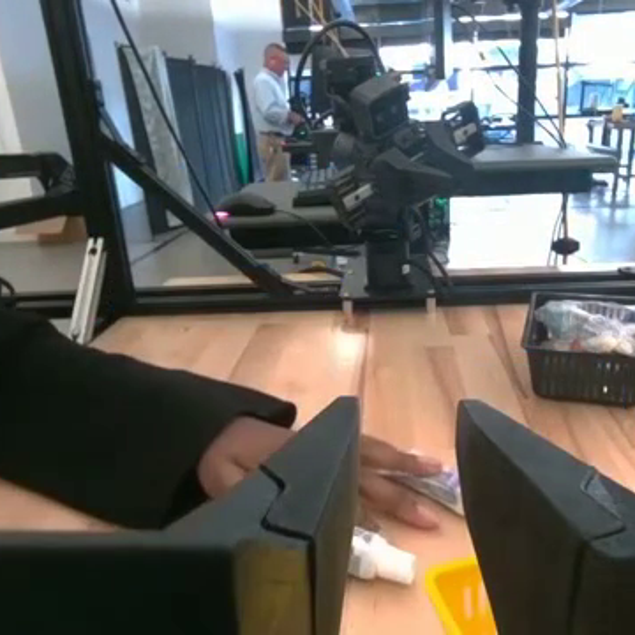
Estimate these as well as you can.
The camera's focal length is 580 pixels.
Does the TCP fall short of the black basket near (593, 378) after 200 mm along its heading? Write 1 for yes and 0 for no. 1
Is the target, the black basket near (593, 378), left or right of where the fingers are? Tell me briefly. The answer is right.
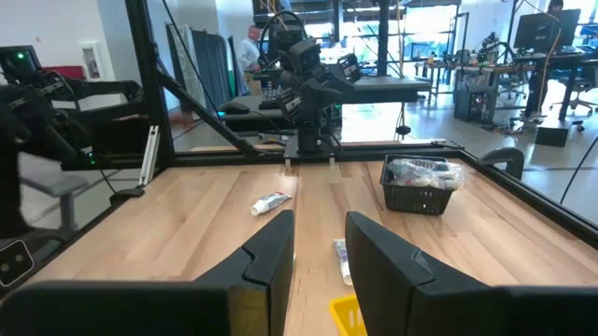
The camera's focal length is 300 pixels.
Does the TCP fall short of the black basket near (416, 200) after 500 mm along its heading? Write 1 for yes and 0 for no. 0
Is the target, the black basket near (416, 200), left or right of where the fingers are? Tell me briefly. The answer is right.
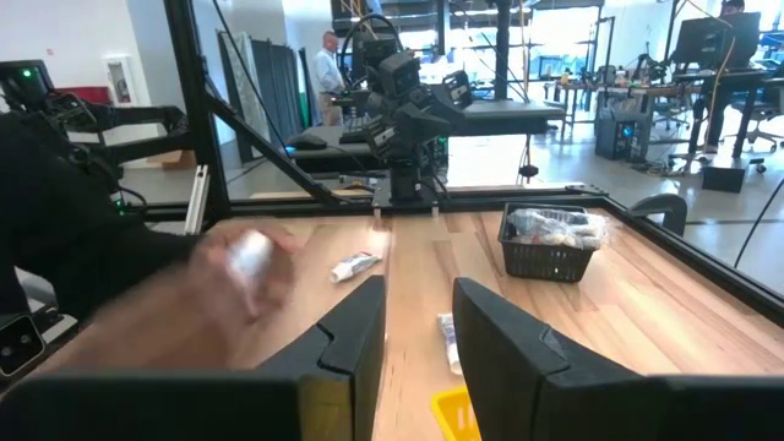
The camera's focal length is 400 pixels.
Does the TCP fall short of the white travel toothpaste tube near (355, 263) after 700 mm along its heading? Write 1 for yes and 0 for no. 0
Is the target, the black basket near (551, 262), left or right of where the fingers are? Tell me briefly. The answer is right.
